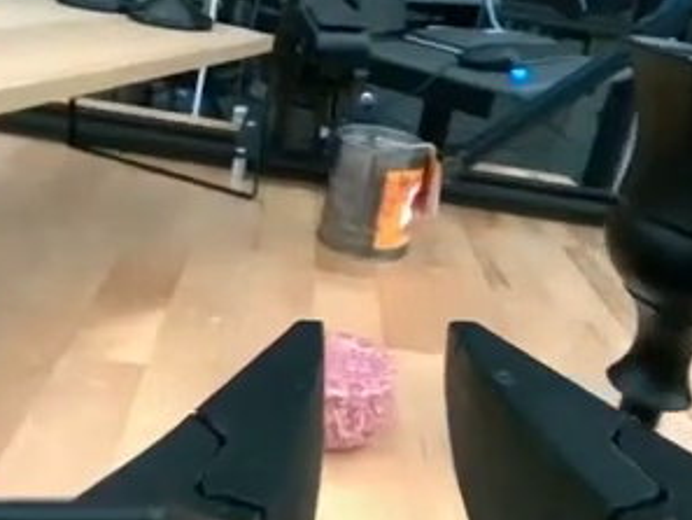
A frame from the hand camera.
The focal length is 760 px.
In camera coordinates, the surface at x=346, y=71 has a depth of 28 inches.
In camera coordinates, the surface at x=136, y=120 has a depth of 30 inches.
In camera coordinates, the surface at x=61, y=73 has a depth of 15 inches.
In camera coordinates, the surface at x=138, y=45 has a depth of 19 inches.
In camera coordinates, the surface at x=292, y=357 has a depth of 4 inches.
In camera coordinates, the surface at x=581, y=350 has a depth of 21 inches.
